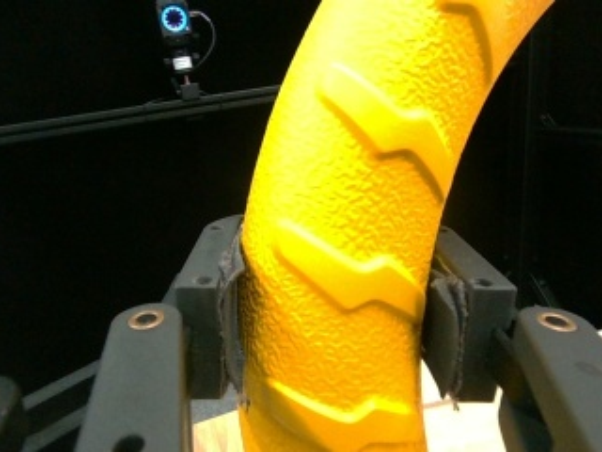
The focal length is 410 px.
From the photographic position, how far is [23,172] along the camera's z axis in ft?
3.175

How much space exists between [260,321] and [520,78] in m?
1.373

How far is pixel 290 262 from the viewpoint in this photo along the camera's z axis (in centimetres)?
7.6

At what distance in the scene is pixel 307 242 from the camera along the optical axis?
0.075 meters

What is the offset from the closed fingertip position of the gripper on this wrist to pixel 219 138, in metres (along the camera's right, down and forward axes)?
(-0.228, -0.246, 0.990)

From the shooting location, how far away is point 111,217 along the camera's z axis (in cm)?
106.8

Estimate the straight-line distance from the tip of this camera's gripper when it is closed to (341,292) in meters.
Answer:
0.037

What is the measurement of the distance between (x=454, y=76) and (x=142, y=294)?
1.202m

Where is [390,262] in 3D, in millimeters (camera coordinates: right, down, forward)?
(17, 7, 76)

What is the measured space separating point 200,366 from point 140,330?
0.054ft

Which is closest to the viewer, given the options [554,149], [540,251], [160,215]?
[160,215]

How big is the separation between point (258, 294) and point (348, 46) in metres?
0.049

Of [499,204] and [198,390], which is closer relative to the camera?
[198,390]

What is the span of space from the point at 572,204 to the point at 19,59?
5.019 feet

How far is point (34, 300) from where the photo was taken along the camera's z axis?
106.2cm

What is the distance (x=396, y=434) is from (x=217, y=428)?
0.528 m

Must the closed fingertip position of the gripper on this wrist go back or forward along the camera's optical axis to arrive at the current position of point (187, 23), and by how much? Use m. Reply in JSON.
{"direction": "forward", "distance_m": 0.848}

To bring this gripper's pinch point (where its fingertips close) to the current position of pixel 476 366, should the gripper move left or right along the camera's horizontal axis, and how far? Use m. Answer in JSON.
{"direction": "right", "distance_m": 0.028}

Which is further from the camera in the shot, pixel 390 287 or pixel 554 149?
pixel 554 149

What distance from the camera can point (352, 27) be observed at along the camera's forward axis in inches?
2.81

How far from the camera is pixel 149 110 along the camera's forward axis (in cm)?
98.7

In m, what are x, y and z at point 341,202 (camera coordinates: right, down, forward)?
(0.007, -0.004, 0.074)

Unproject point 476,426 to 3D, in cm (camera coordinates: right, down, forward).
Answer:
(20.8, 23.7, 48.4)

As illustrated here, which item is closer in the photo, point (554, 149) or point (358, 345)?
point (358, 345)

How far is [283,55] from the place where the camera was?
109.1 cm

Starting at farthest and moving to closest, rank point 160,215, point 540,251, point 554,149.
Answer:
point 540,251, point 554,149, point 160,215

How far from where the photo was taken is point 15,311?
3.459ft
